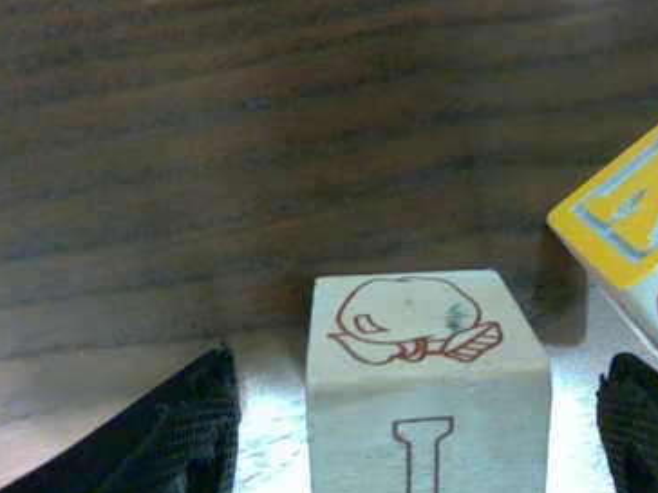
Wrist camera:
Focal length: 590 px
In the left-right direction, the white block seen at (x=429, y=381) is displaced from the claw by 2 millimetres right.
Viewed through the wrist-mounted camera, the white block seen at (x=429, y=381) is displaced vertically from the gripper's boresight by 19 millimetres up.
The estimated depth of the white block seen at (x=429, y=381) from the camera is 71 millimetres.
